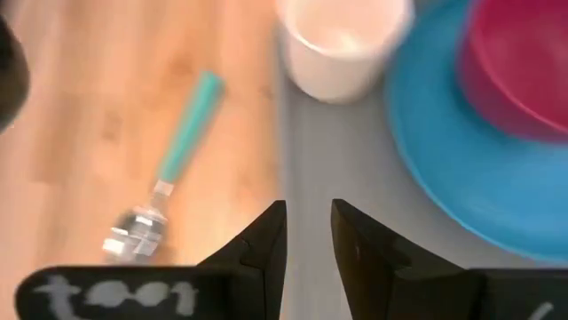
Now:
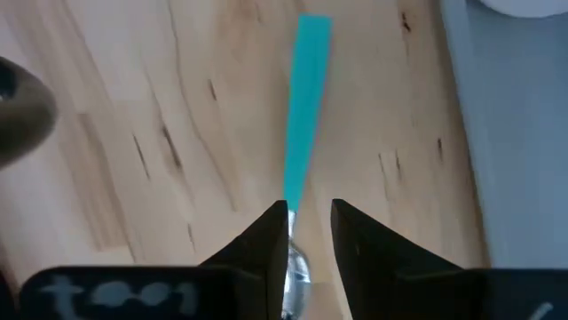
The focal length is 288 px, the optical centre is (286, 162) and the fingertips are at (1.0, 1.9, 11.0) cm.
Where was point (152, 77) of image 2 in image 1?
[127, 88]
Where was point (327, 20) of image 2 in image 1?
[221, 82]
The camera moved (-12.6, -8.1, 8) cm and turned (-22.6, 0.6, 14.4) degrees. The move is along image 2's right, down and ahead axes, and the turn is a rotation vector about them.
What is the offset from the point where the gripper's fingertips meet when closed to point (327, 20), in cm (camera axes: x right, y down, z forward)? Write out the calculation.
Same point in image 1: (221, 82)
Lens distortion: small
With the camera's turn undone = (221, 82) rotated by (22.6, -0.6, -14.4) degrees = (166, -37)
Disparity in x = 166 - 327 = -161 px
Pixels from centre = 166 - 286 = -120 px
Depth = (focal length × move right - pixels from centre × move ahead) / disparity = (288 × (-12.6) - (-120) × 8) / (-161) = (-3628.8 - (-960)) / (-161) = -2668.8 / (-161) = 16.6 cm
Right of the camera = (x - centre x) × depth / focal length = (327 - 286) × 16.6 / 288 = 2.4 cm
Down from the camera = (y - centre y) × depth / focal length = (20 - 162) × 16.6 / 288 = -8.2 cm
From the fingertips = (right, down, depth) - fingertips = (2.4, -8.2, 16.6) - (1.0, 1.9, 11.0) = (1.4, -10.1, 5.6) cm
Between the fingers? no
